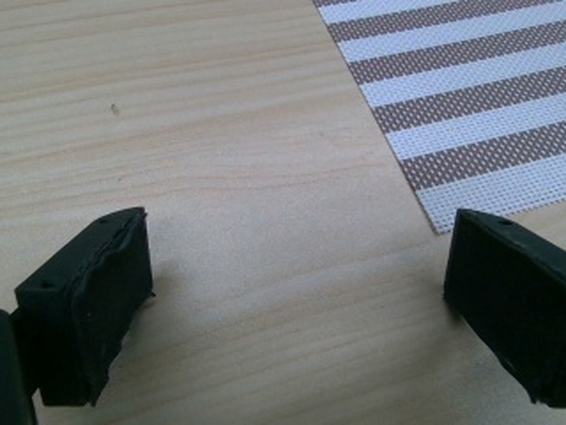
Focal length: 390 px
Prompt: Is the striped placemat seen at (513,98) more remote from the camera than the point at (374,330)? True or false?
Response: True

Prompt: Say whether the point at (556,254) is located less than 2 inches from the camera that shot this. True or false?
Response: False

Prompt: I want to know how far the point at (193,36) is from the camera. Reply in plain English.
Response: The z-distance from the camera to the point at (193,36) is 5.8 inches.

